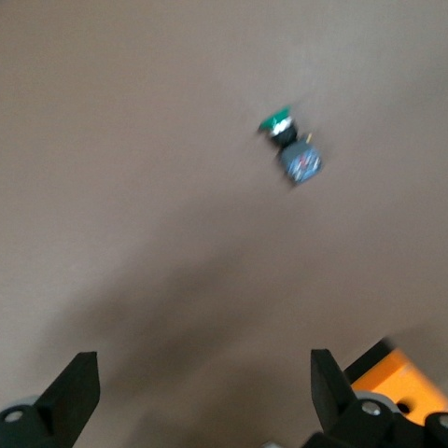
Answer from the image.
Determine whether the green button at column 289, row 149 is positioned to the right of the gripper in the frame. yes
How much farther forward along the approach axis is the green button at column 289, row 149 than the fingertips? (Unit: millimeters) 240
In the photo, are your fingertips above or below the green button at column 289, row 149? below
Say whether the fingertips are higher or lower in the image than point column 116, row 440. higher
